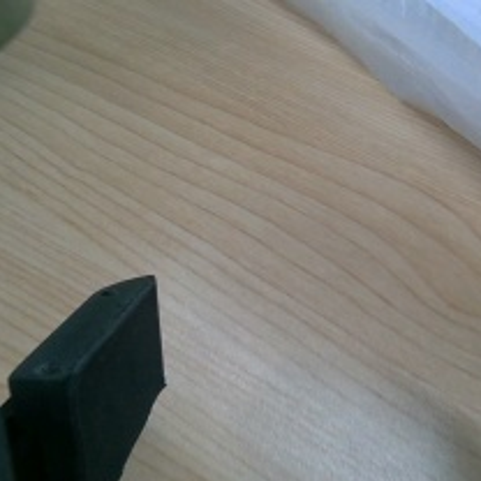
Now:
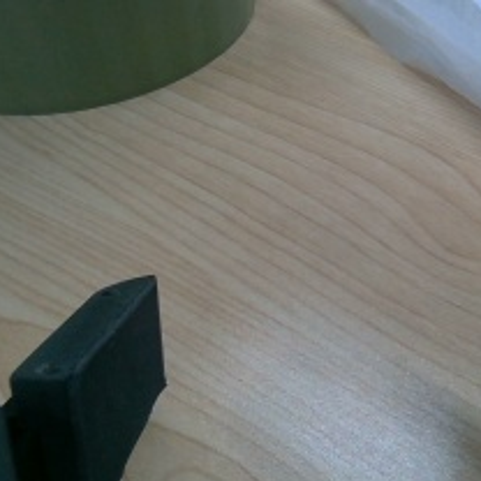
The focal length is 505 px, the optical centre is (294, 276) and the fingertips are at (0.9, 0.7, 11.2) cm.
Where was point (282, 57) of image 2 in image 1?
[277, 92]
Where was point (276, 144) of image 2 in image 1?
[271, 187]
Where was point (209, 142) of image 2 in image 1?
[201, 183]
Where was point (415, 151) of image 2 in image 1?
[416, 197]
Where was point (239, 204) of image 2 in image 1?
[232, 253]
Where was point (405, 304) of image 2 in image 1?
[408, 367]
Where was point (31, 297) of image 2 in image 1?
[8, 355]
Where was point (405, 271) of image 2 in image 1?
[407, 330]
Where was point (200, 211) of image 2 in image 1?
[190, 261]
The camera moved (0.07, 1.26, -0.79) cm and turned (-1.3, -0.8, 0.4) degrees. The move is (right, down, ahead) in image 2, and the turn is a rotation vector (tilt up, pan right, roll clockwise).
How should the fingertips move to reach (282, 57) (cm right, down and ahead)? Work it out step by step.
Same point in image 1: (277, 92)
Lens distortion: small
Corrected for the turn = (277, 92) rotated by (1.3, 0.8, -0.4) degrees = (283, 79)
Shift in y = 79 − 57 = 22 px
Pixels from centre = 79 − 276 = -197 px
Depth = (focal length × move down − pixels from centre × move ahead) ÷ shift = (505 × 1.26 − (-197) × (-0.79)) ÷ 22 = (636.3 − 155.63) ÷ 22 = 480.67 ÷ 22 = 21.8 cm
Right of the camera = (x − centre x) × depth ÷ focal length = (282 − 294) × 21.8 ÷ 505 = -0.5 cm
Down from the camera = (y − centre y) × depth ÷ focal length = (57 − 276) × 21.8 ÷ 505 = -9.5 cm
From the fingertips = (right, down, depth) − fingertips = (-0.5, -9.5, 21.8) − (0.9, 0.7, 11.2) = (-1.4, -10.2, 10.6) cm
If I closed now, would that point be between the fingertips? no
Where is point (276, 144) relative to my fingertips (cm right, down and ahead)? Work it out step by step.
Same point in image 1: (271, 187)
Lens distortion: small
Corrected for the turn = (271, 187) rotated by (1.3, 0.8, -0.4) degrees = (277, 175)
Shift in y = 175 − 144 = 31 px
Pixels from centre = 175 − 276 = -101 px
Depth = (focal length × move down − pixels from centre × move ahead) ÷ shift = (505 × 1.26 − (-101) × (-0.79)) ÷ 31 = (636.3 − 79.79) ÷ 31 = 556.51 ÷ 31 = 18.0 cm
Right of the camera = (x − centre x) × depth ÷ focal length = (276 − 294) × 18.0 ÷ 505 = -0.6 cm
Down from the camera = (y − centre y) × depth ÷ focal length = (144 − 276) × 18.0 ÷ 505 = -4.7 cm
From the fingertips = (right, down, depth) − fingertips = (-0.6, -4.7, 18.0) − (0.9, 0.7, 11.2) = (-1.5, -5.4, 6.8) cm
If I closed now, would that point be between the fingertips? no
